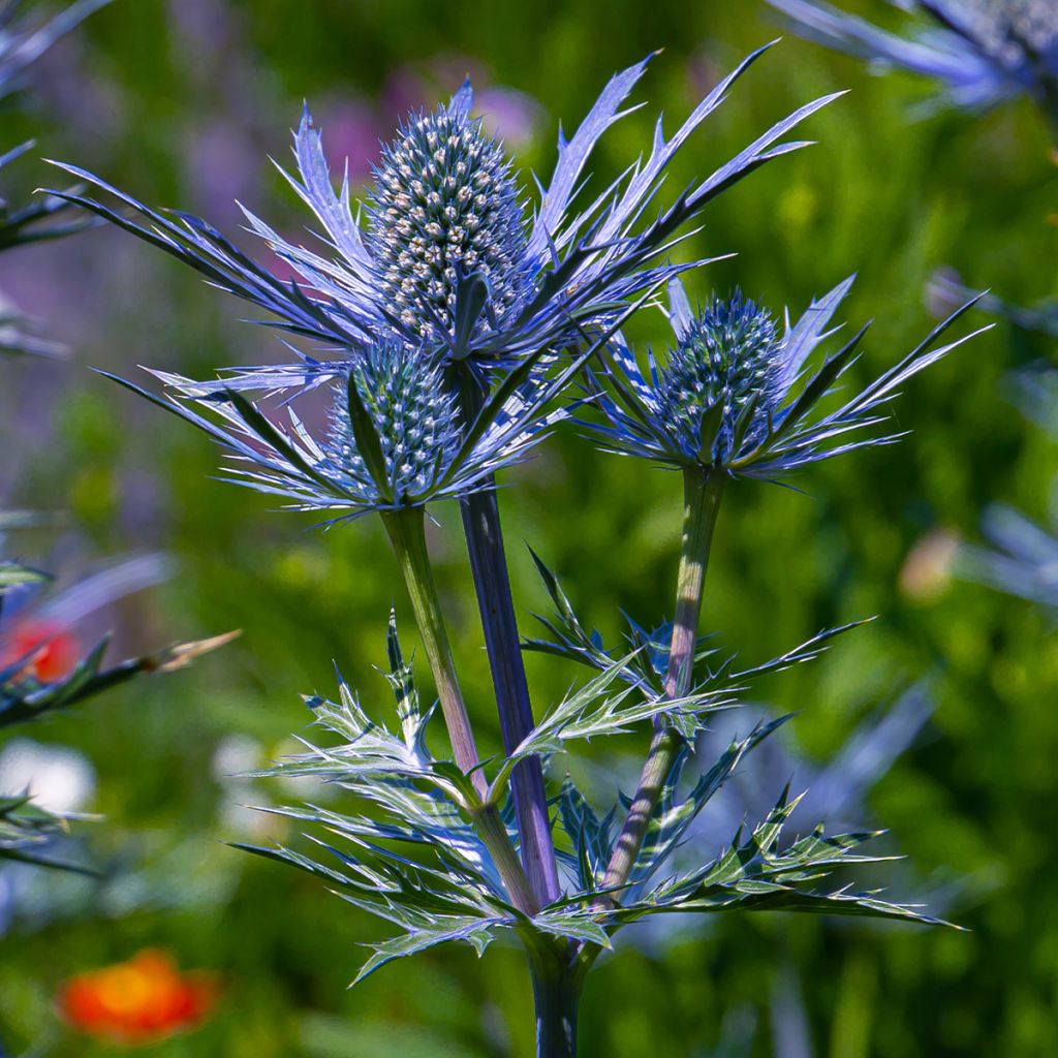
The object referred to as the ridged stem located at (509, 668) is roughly 6.8 cm long.
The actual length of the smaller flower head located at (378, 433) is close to 5.5 cm.
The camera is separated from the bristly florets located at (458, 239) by 24.0 cm.
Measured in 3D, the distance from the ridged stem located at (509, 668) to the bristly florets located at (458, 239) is 5.7 cm.
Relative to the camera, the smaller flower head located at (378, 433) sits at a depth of 22.1 cm.
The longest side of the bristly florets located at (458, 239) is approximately 9.7 cm.
